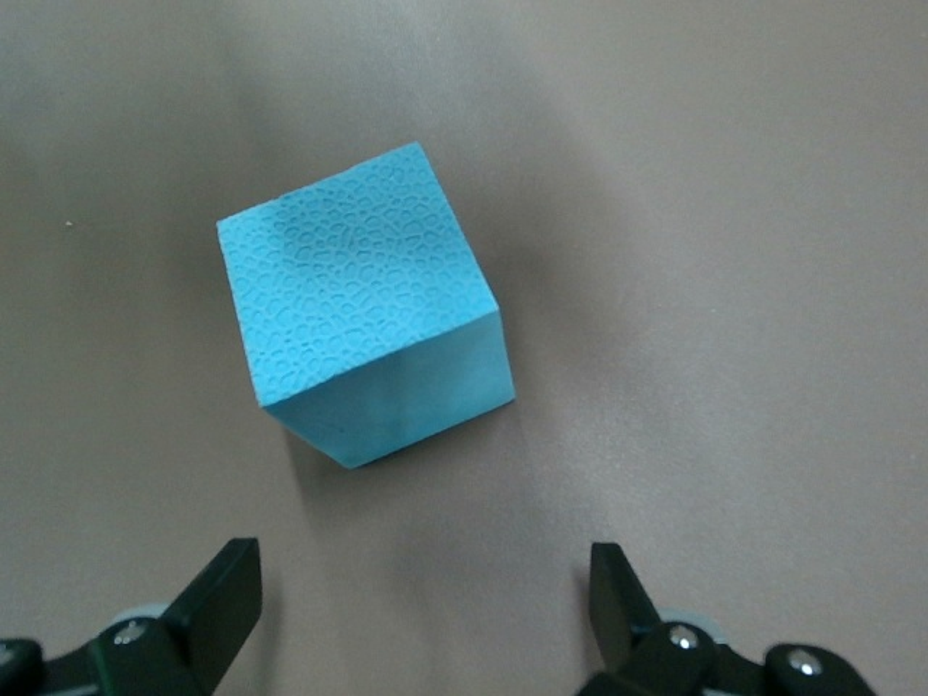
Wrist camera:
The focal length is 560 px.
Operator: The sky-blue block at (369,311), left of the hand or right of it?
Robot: Left
